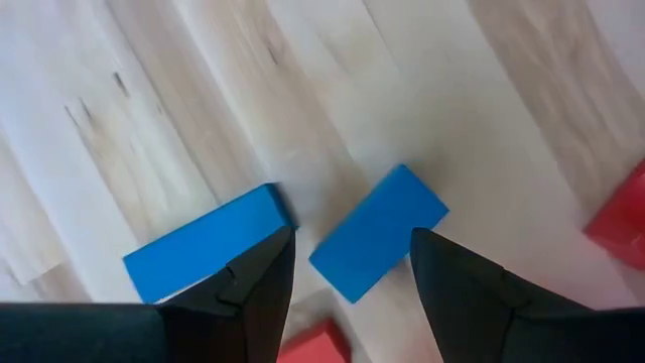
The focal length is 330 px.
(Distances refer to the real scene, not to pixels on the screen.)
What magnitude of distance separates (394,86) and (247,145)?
8.3 centimetres

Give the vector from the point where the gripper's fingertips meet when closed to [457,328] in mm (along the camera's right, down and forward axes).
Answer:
(21, 15, -33)

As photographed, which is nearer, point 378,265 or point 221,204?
point 378,265

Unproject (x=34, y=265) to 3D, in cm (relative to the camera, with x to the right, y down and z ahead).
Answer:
(-17.6, 4.9, 19.5)

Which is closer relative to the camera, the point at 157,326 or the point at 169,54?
the point at 157,326

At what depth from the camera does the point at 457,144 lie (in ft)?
0.54

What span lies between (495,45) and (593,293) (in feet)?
0.43

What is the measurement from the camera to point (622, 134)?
0.506 ft

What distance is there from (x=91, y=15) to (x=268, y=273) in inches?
7.92

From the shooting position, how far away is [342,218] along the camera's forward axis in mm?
172

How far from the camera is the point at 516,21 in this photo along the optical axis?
158mm

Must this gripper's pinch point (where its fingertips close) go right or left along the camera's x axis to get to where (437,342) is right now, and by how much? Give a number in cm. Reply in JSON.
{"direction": "right", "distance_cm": 2.0}

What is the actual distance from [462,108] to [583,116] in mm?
57

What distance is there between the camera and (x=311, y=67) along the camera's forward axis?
171mm

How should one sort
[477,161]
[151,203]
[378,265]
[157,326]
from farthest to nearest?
[151,203]
[477,161]
[378,265]
[157,326]

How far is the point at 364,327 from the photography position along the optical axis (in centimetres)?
17.3

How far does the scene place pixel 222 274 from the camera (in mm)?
71

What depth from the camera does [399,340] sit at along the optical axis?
0.562 feet

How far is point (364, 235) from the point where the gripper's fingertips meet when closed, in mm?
33

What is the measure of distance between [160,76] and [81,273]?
0.13 metres

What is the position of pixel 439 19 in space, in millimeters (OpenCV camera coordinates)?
(57, -83, 162)

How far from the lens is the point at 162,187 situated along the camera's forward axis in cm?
18.3

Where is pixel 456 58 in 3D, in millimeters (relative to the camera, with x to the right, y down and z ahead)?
(65, -63, 162)

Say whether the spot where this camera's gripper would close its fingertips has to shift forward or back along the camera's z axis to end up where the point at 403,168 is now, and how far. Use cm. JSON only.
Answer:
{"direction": "forward", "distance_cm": 3.0}

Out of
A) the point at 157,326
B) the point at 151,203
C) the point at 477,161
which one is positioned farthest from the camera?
the point at 151,203

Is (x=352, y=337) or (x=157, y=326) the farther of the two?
(x=352, y=337)

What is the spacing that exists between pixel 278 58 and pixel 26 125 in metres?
0.16
